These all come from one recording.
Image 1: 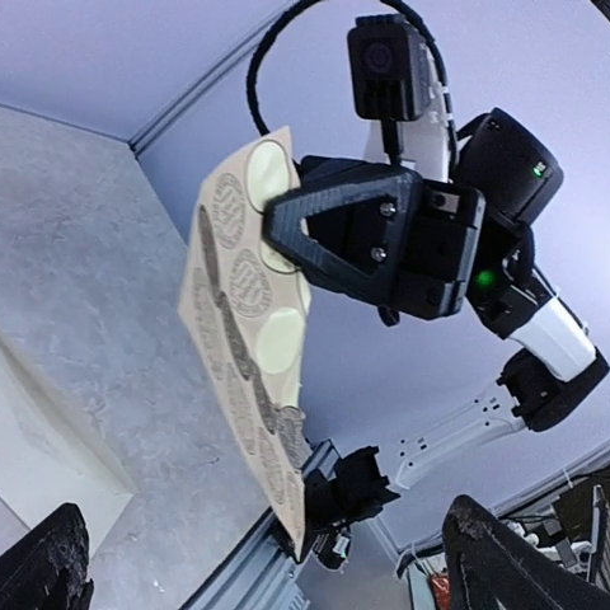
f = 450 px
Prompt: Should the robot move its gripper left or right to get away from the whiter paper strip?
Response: right

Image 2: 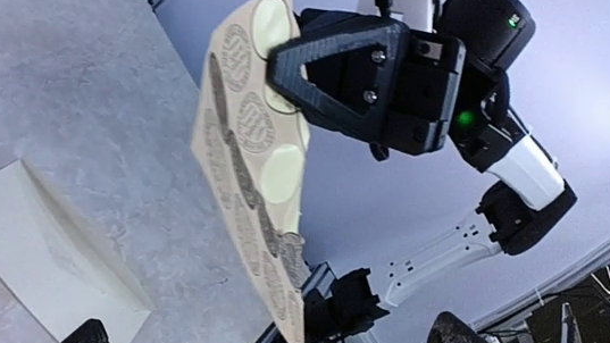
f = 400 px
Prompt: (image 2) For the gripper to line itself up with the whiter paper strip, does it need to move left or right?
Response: left

